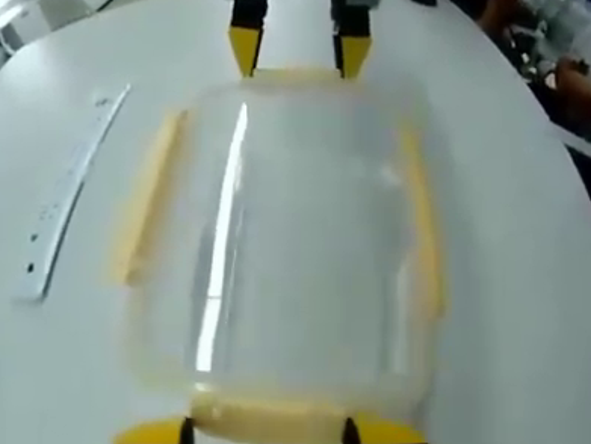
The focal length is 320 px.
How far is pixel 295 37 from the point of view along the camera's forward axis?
0.396 meters

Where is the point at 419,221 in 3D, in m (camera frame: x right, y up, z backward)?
(0.097, 0.003, -0.237)

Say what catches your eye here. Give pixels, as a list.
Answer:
- clear storage box [289, 251]

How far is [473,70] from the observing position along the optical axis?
1.227 ft

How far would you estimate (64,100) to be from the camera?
36.3cm

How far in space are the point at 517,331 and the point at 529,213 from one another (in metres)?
0.121

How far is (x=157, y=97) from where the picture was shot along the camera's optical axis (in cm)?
33.2

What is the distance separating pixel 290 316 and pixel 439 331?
0.345ft

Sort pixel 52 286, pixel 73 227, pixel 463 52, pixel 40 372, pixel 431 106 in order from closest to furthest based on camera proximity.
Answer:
pixel 40 372 < pixel 52 286 < pixel 73 227 < pixel 431 106 < pixel 463 52

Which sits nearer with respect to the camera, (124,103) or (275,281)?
(275,281)

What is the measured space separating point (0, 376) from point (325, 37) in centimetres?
55.2

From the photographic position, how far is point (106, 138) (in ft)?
0.990

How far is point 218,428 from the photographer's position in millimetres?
97

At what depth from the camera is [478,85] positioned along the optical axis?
35.2 cm

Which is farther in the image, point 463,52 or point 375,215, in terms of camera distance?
point 463,52

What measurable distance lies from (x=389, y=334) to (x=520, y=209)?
0.191m

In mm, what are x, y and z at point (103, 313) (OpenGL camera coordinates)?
(-145, -65, -202)

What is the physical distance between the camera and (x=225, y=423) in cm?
9.8
